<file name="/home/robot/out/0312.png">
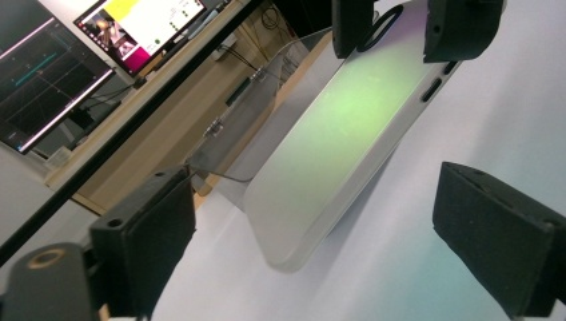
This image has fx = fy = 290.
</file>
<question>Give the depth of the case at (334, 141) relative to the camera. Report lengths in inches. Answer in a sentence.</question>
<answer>The distance from the camera to the case at (334, 141) is 5.5 inches.</answer>
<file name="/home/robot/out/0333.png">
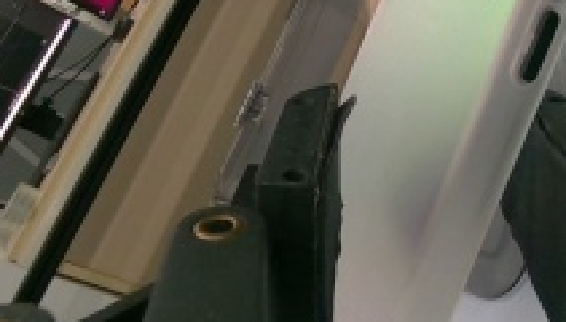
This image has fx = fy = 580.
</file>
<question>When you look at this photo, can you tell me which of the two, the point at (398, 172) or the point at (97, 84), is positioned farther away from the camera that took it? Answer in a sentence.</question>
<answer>Of the point at (398, 172) and the point at (97, 84), the more remote from the camera is the point at (97, 84).</answer>
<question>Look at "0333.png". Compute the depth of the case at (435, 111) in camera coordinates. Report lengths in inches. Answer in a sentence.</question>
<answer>Seen from the camera, the case at (435, 111) lies at a depth of 3.8 inches.</answer>
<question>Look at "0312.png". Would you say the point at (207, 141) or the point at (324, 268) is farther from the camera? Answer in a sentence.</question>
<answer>Of the point at (207, 141) and the point at (324, 268), the camera is farther from the point at (207, 141).</answer>
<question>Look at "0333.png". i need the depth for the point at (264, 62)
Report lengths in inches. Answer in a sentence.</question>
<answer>Relative to the camera, the point at (264, 62) sits at a depth of 61.6 inches.</answer>
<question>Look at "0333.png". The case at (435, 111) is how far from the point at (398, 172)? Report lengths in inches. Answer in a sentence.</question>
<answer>From the point at (398, 172) to the case at (435, 111) it is 0.6 inches.</answer>
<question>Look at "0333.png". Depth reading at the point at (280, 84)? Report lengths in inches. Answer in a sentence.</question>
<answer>The camera sees the point at (280, 84) at a depth of 15.0 inches.</answer>
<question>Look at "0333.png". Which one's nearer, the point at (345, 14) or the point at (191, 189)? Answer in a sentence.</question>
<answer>In the comparison between the point at (345, 14) and the point at (191, 189), the closer to the camera is the point at (345, 14).</answer>
